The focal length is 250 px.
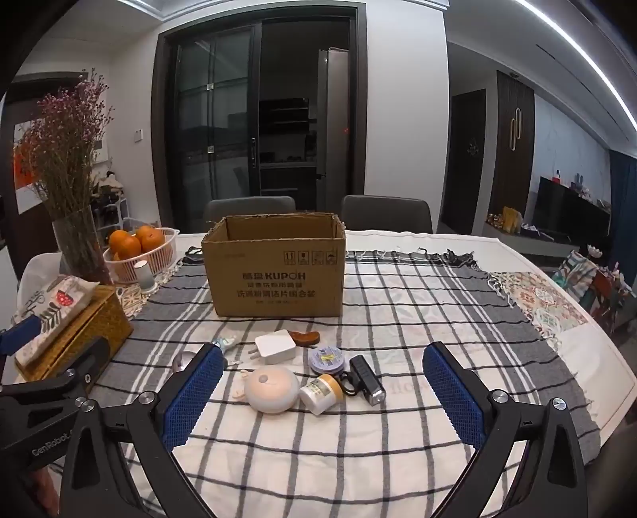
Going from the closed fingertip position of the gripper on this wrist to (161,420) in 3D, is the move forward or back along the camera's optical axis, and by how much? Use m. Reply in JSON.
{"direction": "back", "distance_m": 0.074}

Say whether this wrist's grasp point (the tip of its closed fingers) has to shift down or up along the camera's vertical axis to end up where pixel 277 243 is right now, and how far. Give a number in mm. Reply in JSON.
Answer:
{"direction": "up", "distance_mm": 82}

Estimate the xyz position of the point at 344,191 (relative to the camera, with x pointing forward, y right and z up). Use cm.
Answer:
(177.2, 17.2, 62.2)

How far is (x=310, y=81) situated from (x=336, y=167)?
94.3 cm

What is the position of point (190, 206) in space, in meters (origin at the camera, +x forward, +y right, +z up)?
(1.683, -1.039, 0.535)

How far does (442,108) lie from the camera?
4.092 feet

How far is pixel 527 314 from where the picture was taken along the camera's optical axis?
1.352 feet

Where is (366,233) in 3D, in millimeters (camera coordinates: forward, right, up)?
(825, 152, 141)

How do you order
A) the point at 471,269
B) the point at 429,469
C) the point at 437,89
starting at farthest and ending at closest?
the point at 437,89 → the point at 471,269 → the point at 429,469

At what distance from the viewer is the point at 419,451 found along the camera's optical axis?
0.697 feet

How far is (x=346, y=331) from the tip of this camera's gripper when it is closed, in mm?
282

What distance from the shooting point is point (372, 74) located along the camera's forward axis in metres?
1.153

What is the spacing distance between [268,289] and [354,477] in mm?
301

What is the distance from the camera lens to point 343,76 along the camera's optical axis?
134.2cm

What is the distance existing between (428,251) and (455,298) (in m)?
0.254

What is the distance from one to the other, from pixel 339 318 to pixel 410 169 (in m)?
1.424

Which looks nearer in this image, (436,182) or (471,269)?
(471,269)

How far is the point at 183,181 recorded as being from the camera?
157.9cm

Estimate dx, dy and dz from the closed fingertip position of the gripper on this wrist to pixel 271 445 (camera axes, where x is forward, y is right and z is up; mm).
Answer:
(96, -58, -157)

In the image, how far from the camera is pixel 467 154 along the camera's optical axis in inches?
105.32

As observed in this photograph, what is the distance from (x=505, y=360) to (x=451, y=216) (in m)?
3.529

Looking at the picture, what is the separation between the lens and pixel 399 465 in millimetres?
201

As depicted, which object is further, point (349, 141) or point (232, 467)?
point (349, 141)

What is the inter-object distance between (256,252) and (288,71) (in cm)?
213.3

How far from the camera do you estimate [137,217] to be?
1.558 metres

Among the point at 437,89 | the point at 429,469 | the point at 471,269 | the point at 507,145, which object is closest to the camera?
the point at 429,469

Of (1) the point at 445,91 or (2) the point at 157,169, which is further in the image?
(2) the point at 157,169
